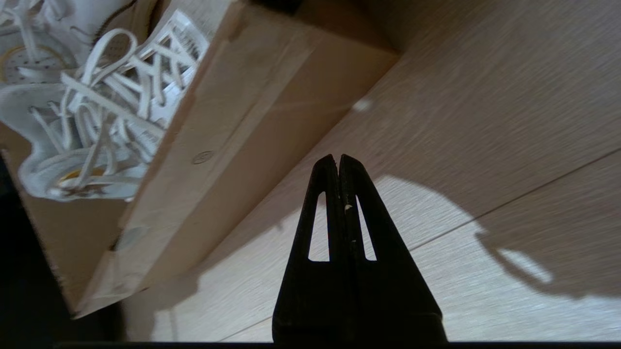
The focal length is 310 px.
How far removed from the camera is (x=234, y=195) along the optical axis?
218mm

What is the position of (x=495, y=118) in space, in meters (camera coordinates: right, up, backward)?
(0.091, 0.028, -0.153)

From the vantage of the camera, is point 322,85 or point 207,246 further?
point 207,246

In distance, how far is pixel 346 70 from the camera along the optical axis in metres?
0.155

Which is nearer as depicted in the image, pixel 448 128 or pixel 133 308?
pixel 448 128

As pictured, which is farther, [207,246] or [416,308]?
[207,246]

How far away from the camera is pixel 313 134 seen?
0.665 feet

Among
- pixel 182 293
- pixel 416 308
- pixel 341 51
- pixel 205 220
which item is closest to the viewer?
pixel 416 308

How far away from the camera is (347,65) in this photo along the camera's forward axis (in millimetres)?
150

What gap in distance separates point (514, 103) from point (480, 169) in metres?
0.035

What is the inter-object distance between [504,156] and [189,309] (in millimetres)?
380

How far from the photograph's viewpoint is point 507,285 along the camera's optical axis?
159 mm

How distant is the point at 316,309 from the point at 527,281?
136mm

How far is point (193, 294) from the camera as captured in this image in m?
0.371

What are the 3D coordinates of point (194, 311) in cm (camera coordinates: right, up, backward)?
(-14.3, -16.6, -37.8)

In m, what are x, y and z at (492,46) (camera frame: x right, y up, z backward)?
(0.087, 0.062, -0.149)

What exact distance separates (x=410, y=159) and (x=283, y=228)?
0.386ft

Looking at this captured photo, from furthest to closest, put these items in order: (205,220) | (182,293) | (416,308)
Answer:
(182,293)
(205,220)
(416,308)

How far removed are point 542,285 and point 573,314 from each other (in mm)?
17

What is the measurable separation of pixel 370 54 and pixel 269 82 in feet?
0.191

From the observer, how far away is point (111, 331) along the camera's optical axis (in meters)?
0.508

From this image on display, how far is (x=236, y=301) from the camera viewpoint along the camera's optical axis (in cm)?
31.5

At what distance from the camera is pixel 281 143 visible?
0.610 ft
